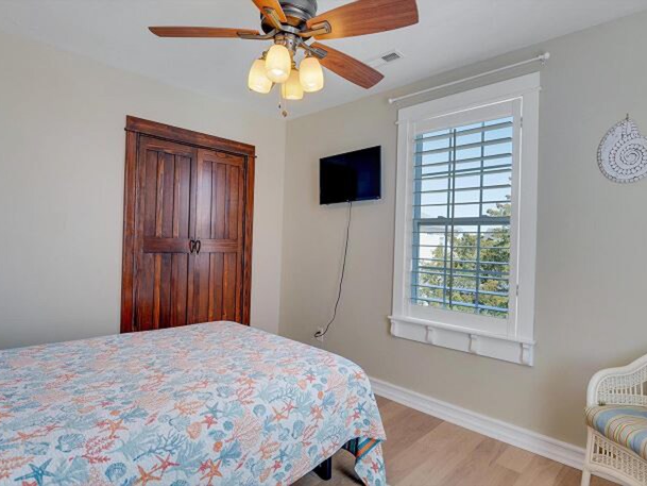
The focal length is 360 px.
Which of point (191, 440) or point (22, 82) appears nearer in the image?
point (191, 440)

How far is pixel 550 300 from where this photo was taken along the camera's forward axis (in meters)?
2.17

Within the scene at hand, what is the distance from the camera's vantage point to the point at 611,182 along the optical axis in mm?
1982

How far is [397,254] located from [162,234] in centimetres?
196

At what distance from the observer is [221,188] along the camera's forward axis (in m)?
3.40

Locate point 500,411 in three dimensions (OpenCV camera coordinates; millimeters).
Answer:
(1162, 1099, 2340)

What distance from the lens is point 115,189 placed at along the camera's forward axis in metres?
2.78

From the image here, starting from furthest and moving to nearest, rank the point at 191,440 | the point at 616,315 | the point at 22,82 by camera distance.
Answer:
the point at 22,82 > the point at 616,315 > the point at 191,440

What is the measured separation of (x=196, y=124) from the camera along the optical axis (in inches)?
127

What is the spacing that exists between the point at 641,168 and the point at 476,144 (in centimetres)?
90

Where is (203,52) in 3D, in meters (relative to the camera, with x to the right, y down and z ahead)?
(-0.84, -1.34, 2.53)

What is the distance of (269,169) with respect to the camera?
3.80 meters

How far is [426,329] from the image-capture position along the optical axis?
269cm

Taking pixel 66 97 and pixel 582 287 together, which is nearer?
pixel 582 287

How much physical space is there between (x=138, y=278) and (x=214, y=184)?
1.05 m

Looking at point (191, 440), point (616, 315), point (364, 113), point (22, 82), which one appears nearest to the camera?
point (191, 440)

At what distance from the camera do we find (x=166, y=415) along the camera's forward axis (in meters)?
1.21

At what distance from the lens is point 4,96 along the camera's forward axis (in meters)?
2.33

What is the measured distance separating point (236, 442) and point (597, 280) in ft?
6.77

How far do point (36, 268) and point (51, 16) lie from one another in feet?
5.19

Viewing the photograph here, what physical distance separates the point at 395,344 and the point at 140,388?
6.63 feet

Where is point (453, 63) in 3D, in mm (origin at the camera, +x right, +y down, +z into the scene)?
(920, -1275, 2539)
